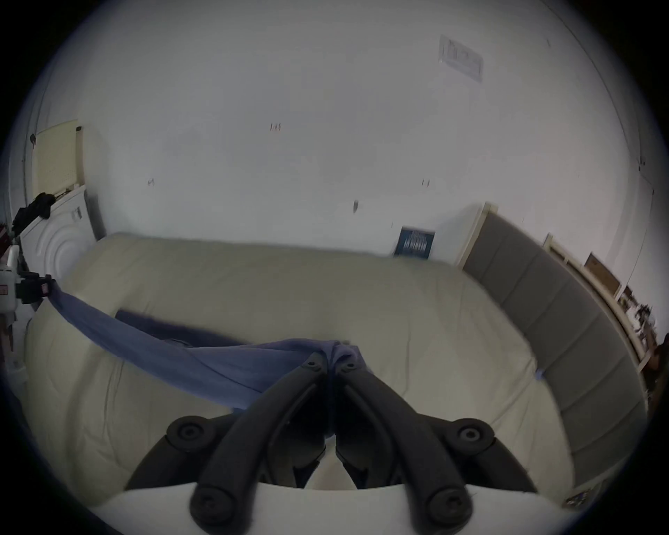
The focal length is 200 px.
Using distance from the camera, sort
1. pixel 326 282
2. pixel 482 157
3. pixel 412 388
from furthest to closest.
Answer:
pixel 482 157 → pixel 326 282 → pixel 412 388

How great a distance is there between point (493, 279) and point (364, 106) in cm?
81.8

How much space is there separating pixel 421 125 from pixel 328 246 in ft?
2.097

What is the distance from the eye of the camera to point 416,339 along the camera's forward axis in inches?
16.19

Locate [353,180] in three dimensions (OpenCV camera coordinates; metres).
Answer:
(0.073, -0.335, 0.706)

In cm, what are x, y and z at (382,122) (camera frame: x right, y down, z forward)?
(17.3, -52.3, 57.6)

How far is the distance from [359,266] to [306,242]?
32.3cm

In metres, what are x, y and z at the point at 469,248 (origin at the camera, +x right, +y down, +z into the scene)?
(0.659, -0.097, 0.819)

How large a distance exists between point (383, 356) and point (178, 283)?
581mm

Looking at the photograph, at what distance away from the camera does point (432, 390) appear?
1.007 feet

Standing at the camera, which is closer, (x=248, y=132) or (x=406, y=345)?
(x=406, y=345)

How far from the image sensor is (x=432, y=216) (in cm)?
79.1

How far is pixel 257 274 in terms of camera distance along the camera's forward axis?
544 millimetres

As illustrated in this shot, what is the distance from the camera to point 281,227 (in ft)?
2.650

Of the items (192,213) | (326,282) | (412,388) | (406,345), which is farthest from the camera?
(192,213)

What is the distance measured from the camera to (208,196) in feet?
2.310

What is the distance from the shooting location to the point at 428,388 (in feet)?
1.020

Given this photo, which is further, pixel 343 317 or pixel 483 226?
pixel 483 226

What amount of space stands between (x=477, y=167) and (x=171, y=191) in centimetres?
138.3

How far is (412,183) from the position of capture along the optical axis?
71.0 cm

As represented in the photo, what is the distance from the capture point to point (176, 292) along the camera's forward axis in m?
0.437

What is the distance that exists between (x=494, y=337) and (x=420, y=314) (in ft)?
0.777

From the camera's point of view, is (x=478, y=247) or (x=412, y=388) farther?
(x=478, y=247)
